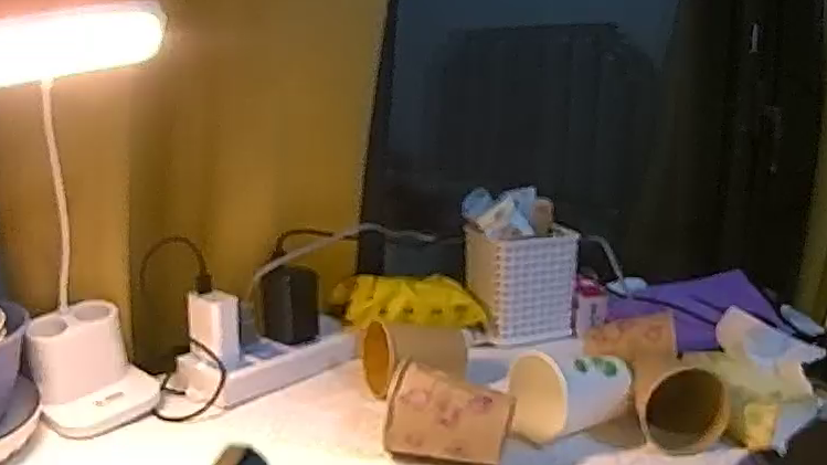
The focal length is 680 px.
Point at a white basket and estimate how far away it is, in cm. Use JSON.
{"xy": [521, 281], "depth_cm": 69.7}
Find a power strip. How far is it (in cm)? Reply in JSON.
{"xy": [269, 366], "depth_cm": 56.6}
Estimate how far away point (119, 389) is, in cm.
49.8
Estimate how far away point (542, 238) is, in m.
0.704
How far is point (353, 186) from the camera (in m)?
0.651
